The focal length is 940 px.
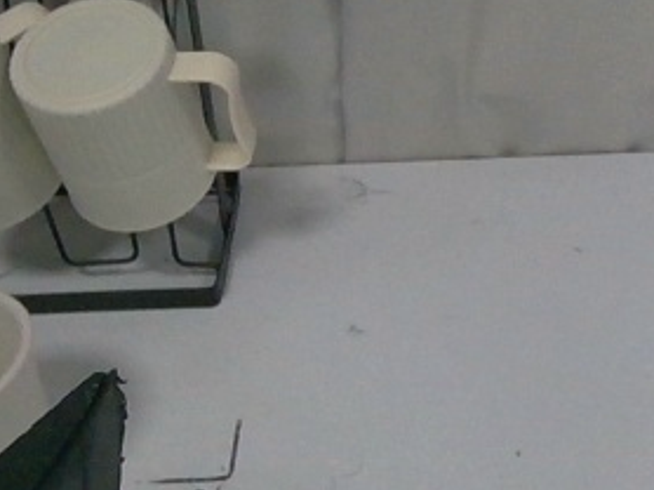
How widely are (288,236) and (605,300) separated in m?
0.196

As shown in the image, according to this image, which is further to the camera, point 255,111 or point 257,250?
point 255,111

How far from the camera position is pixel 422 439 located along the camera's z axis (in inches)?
17.44

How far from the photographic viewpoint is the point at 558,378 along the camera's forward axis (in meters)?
0.470

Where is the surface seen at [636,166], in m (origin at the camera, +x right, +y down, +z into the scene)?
(0.213, -0.054, 0.629)

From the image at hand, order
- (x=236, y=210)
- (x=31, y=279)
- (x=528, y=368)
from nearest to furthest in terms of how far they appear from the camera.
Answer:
(x=528, y=368) < (x=31, y=279) < (x=236, y=210)

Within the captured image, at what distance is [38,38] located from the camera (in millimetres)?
442

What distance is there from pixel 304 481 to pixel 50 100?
0.672 feet

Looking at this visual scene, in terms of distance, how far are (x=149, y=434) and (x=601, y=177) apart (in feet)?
1.111

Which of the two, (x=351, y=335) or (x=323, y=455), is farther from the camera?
(x=351, y=335)

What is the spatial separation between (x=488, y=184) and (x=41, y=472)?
0.556 meters

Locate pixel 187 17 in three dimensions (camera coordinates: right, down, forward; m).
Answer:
(-0.079, -0.129, 0.528)

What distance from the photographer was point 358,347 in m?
0.498

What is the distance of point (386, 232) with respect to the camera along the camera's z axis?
584 millimetres

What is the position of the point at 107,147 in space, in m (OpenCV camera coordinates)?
(-0.102, -0.046, 0.443)

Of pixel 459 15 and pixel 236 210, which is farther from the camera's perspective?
pixel 236 210

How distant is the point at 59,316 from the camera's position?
53.8 centimetres

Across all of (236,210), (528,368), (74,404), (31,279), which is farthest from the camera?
(236,210)

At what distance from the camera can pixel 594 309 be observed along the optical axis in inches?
20.07

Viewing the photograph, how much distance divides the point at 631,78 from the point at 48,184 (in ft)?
1.194

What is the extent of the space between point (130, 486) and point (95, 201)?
0.463 feet

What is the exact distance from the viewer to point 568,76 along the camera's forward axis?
1.942 feet

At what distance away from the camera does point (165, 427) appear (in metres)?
0.462
